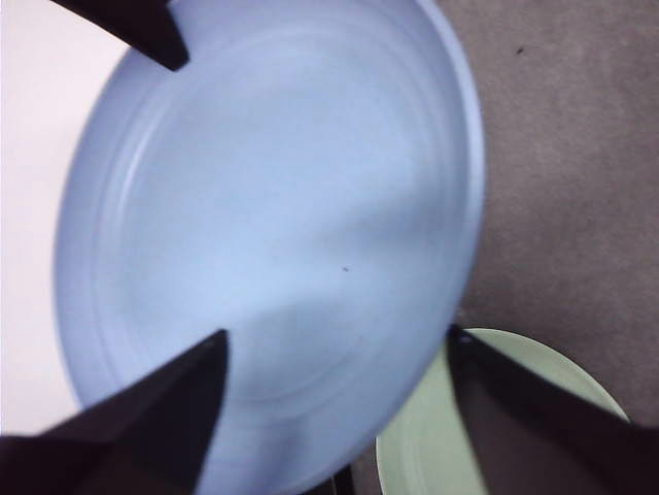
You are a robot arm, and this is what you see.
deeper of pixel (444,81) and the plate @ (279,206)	the plate @ (279,206)
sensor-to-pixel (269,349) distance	16.6 centimeters
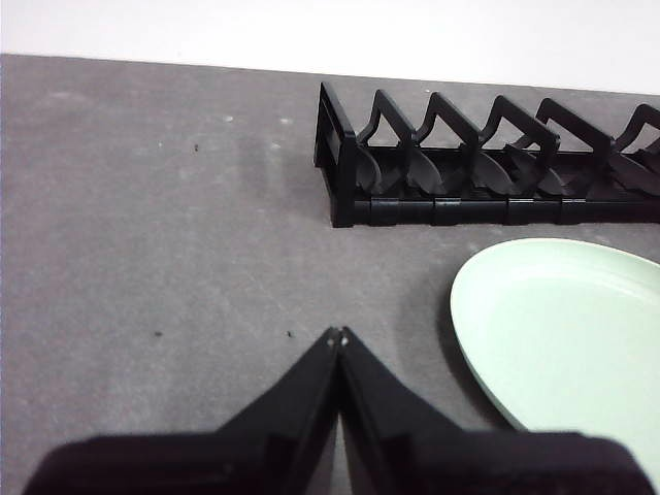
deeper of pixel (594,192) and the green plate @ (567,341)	pixel (594,192)
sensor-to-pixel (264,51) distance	68.5 centimeters
